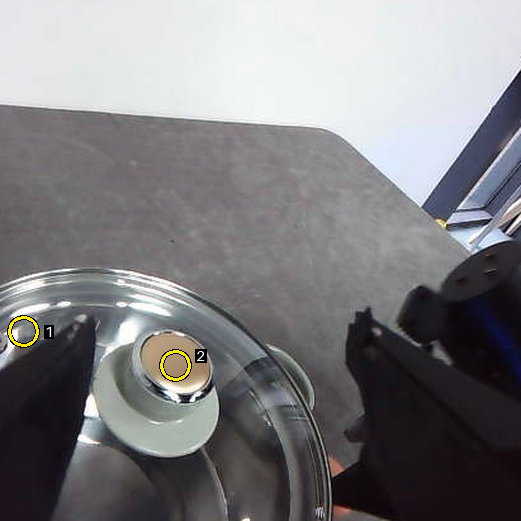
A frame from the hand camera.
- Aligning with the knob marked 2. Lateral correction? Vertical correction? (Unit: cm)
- left by 2.4 cm, then down by 10.1 cm
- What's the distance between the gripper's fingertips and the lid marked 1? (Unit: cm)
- 27.1 cm
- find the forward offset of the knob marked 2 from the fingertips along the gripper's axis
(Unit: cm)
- 13.3 cm
